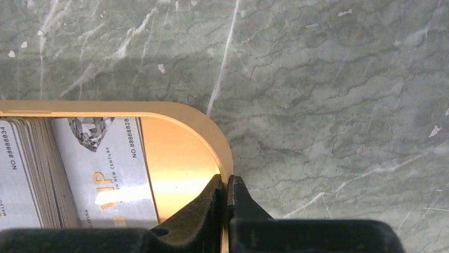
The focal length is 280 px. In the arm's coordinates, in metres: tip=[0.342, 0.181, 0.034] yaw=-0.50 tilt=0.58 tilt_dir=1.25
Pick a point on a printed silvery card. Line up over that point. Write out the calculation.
Printed silvery card: pixel (98, 140)
Going straight down, the gripper lands at: (234, 166)
Gap right in the image ~ -0.083 m
Gap up in the image ~ 0.018 m
Image right, in the arm's axes = (cos(yaw), sin(yaw)) = (cos(-0.50), sin(-0.50)) = (0.878, -0.479)
Image up, in the arm's axes = (-sin(yaw), cos(yaw)) = (0.479, 0.878)
Move = gap right * image right + gap up * image up = -0.083 * (0.878, -0.479) + 0.018 * (0.479, 0.878) = (-0.064, 0.056) m
Goal = tip + move = (0.342, 0.181) + (-0.064, 0.056) = (0.278, 0.237) m
Length of the move = sqrt((-0.064)**2 + 0.056**2) = 0.085 m
Lined up before moving (within 0.02 m)? 0.085 >= 0.02, so no
